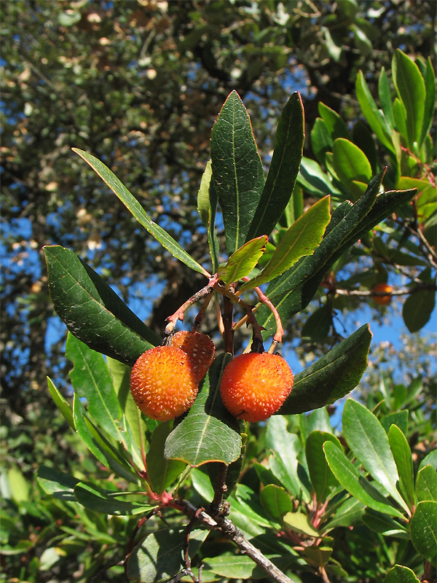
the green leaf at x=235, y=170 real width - 1.5 centimeters
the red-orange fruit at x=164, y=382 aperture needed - 2.0 centimeters
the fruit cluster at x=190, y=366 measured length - 4.4 centimeters
